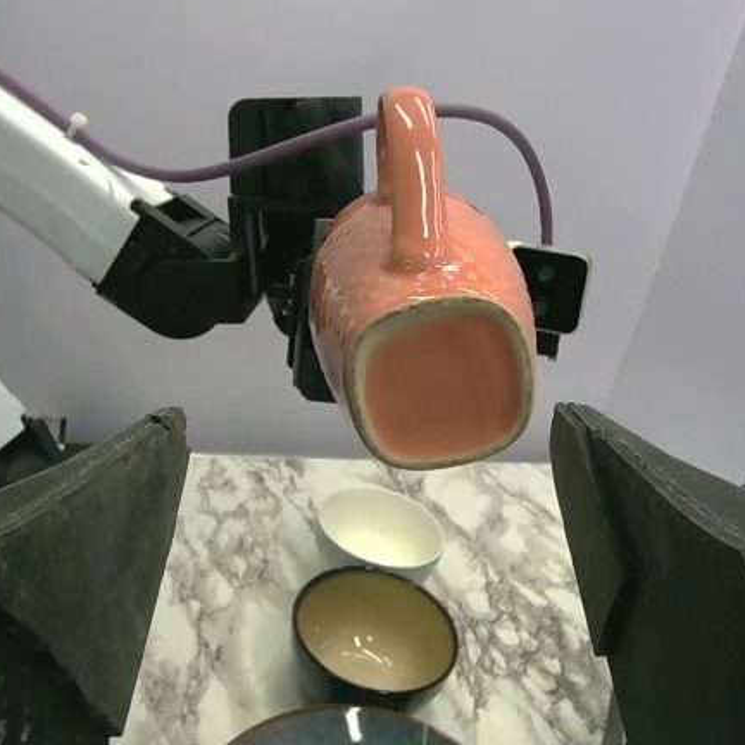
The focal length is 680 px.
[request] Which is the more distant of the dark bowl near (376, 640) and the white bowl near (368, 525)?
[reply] the white bowl
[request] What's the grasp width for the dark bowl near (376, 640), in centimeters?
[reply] 12.0 centimetres
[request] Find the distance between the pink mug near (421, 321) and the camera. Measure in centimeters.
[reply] 14.7 centimetres
